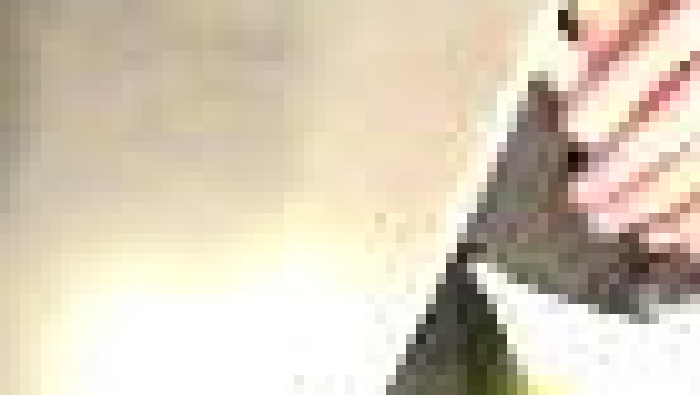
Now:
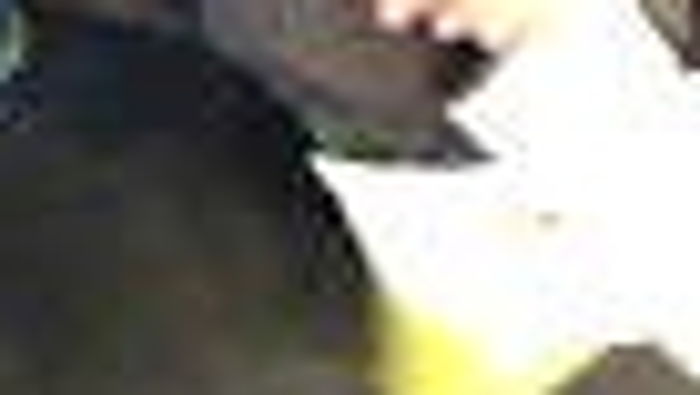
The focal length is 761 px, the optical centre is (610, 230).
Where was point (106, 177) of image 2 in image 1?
hidden
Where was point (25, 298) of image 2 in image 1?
hidden
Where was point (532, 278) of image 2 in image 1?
out of view
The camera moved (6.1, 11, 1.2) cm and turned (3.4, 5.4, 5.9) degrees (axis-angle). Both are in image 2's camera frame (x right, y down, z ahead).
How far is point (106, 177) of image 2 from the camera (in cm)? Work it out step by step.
Match in image 1: hidden, so can't triangulate
Depth by eye ≈ 75.3 cm
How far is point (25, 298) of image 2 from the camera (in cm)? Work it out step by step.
Match in image 1: hidden, so can't triangulate
Depth by eye ≈ 72.6 cm
